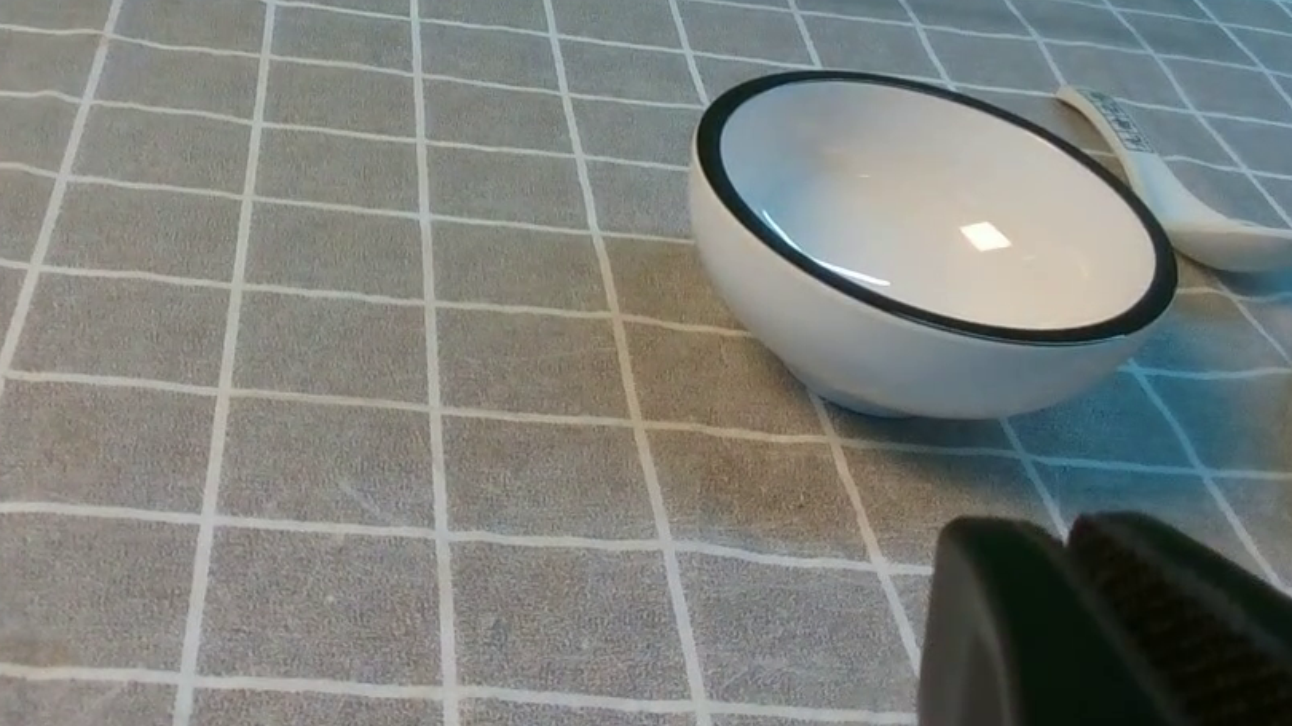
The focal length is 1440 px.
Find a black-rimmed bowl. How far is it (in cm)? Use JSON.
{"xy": [927, 243], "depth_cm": 37.6}
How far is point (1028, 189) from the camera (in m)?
0.37
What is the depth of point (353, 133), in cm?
42.3
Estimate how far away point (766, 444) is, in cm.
34.3
